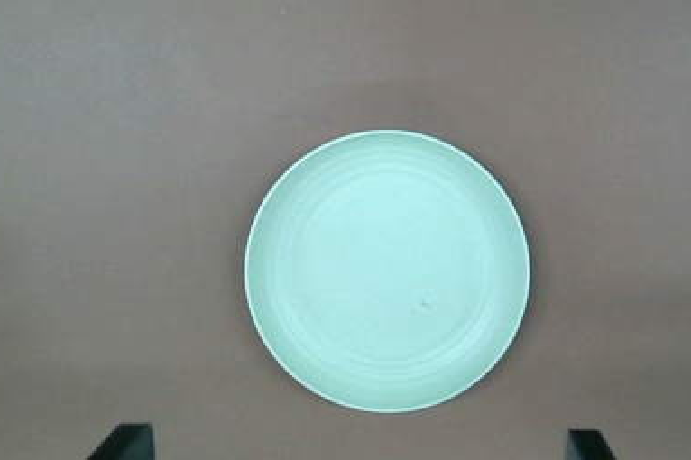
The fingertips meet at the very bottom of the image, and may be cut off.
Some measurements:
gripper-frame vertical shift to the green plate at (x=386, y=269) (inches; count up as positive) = -2
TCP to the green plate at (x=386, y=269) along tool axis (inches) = 16
